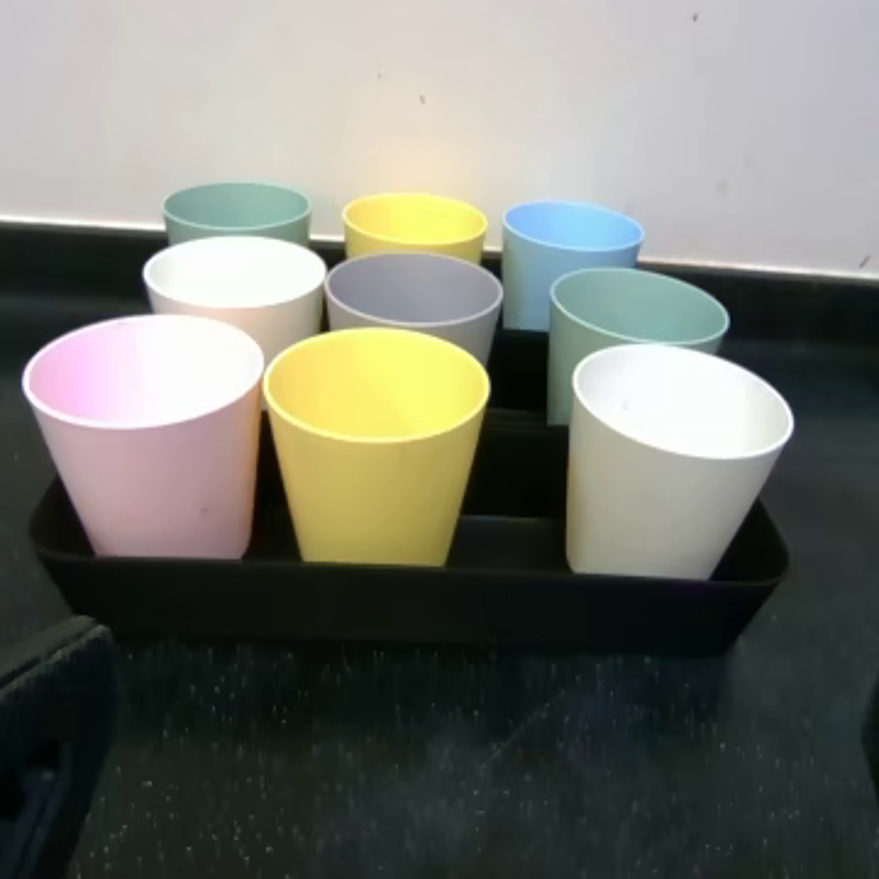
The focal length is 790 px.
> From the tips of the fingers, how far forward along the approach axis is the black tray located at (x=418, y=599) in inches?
around 5.6 inches
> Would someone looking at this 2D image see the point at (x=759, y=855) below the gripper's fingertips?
yes
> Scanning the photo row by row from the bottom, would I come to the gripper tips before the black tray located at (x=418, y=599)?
yes
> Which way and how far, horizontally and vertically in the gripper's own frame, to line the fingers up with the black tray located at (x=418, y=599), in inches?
0.8 inches to the left and 3.6 inches down
